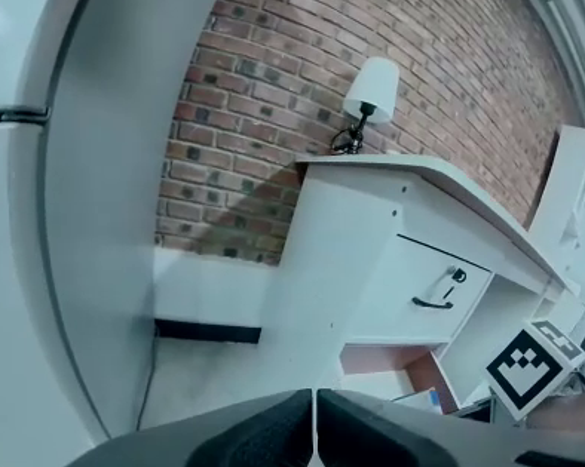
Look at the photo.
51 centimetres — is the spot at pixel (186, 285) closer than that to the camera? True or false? false
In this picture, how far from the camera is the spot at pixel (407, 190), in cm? about 28.9 centimetres
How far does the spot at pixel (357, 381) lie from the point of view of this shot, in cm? about 46.0 centimetres
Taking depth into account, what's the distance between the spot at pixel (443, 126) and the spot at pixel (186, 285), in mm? about 1326 millimetres
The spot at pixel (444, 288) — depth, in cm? about 37.0 centimetres
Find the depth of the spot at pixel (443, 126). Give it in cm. about 92.6 centimetres
